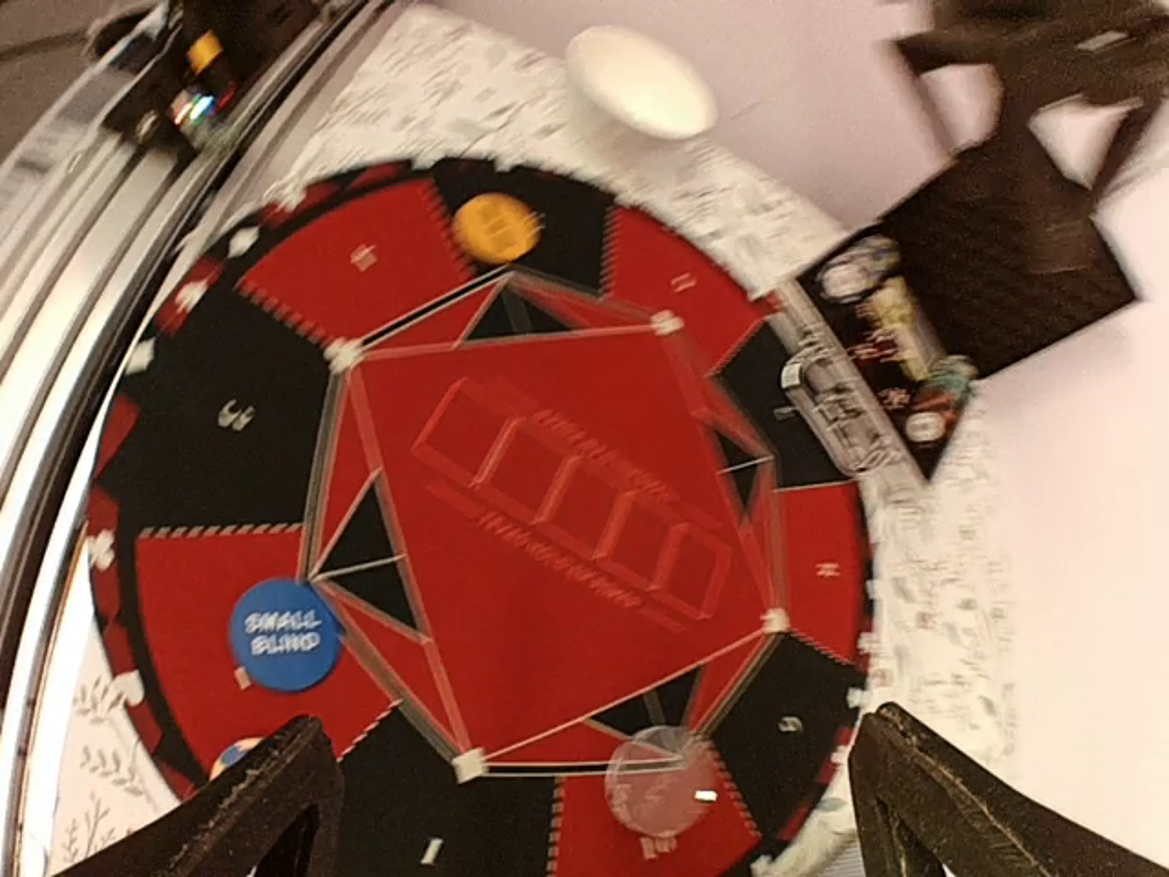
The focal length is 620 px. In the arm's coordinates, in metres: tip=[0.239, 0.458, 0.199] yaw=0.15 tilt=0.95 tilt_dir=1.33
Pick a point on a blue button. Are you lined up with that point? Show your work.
Blue button: at (285, 634)
Going straight down, the gripper lands at: (395, 710)
Offset right in the image ~ -0.050 m
Offset up in the image ~ 0.029 m
Image right, in the arm's axes = (cos(yaw), sin(yaw)) = (cos(0.15), sin(0.15)) = (0.989, 0.149)
Image up, in the arm's axes = (-sin(yaw), cos(yaw)) = (-0.149, 0.989)
Move = offset right * image right + offset up * image up = -0.050 * (0.989, 0.149) + 0.029 * (-0.149, 0.989) = (-0.054, 0.021) m
Goal = tip + move = (0.239, 0.458) + (-0.054, 0.021) = (0.185, 0.479) m
Distance to move = sqrt((-0.054)**2 + 0.021**2) = 0.058 m
Lined up (within 0.02 m)? 0.058 >= 0.02, so no
